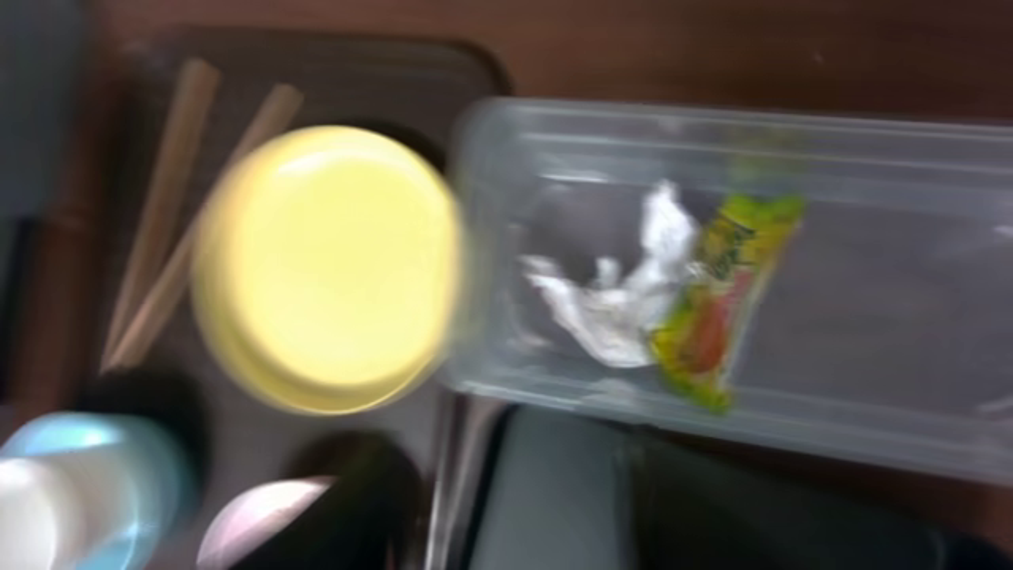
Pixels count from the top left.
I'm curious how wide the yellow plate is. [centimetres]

18.4 centimeters

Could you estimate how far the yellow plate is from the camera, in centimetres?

35.3 centimeters

